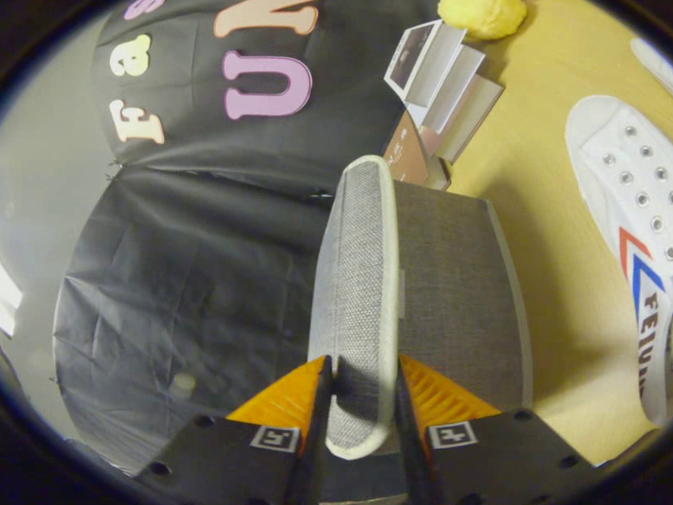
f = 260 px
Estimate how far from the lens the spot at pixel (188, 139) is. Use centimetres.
About 92.6 cm

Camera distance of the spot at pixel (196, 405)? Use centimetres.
About 65.1 cm

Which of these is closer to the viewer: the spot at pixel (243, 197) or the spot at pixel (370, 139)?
The spot at pixel (370, 139)

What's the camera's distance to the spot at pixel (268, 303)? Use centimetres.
About 86.5 cm

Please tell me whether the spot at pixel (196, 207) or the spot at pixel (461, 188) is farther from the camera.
The spot at pixel (196, 207)

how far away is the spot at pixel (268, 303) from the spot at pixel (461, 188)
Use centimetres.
About 73.0 cm

